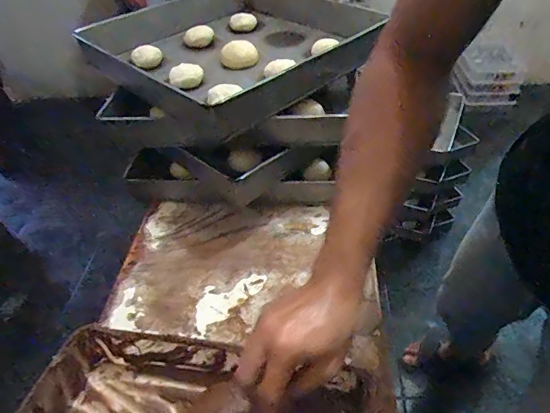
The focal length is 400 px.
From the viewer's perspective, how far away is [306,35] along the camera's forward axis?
0.839m

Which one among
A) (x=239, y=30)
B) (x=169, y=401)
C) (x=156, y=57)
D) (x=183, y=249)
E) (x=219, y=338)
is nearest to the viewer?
(x=169, y=401)

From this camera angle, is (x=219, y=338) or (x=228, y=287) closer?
(x=219, y=338)

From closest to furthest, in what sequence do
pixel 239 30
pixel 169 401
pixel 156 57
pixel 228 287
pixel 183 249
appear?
pixel 169 401, pixel 228 287, pixel 183 249, pixel 156 57, pixel 239 30

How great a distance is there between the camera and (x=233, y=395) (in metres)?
0.469

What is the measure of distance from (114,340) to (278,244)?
11.06 inches

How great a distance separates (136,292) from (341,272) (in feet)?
1.173

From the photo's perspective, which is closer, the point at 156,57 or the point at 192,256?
the point at 192,256

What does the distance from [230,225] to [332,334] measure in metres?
0.370

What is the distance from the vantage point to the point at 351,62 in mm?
665

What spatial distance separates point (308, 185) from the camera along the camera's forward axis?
2.291 feet

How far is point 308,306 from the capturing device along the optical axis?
37.3 cm

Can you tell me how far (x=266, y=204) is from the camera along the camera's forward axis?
2.290 feet

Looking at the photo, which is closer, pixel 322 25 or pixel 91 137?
pixel 91 137

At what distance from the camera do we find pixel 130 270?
2.104ft

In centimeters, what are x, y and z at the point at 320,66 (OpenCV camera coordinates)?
(7.1, -21.9, 63.0)

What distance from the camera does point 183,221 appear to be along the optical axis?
0.720 meters

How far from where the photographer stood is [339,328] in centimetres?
36.6

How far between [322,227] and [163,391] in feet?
1.121

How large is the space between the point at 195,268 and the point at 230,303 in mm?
86

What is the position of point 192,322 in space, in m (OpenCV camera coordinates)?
(-0.114, 0.161, 0.568)

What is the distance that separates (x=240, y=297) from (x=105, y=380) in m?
0.197

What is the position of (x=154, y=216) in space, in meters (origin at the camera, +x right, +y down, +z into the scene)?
(-0.216, 0.019, 0.733)
